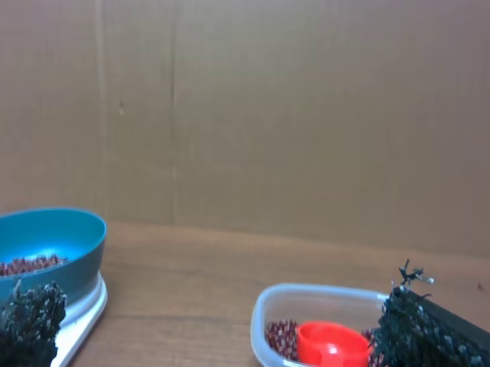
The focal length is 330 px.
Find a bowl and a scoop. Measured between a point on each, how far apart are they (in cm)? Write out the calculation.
Bowl: at (30, 233), depth ≈ 43.9 cm
Scoop: at (343, 346), depth ≈ 31.5 cm
Offset in the image plane ≈ 38.4 cm
Depth offset = 43.9 − 31.5 = 12.4 cm
Straight-line distance = √(offset in the image plane² + depth offset²) = √(38.4² + 12.4²) = 40.4 cm
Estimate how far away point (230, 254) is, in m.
0.565
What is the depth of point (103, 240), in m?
0.382
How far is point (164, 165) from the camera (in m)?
0.633
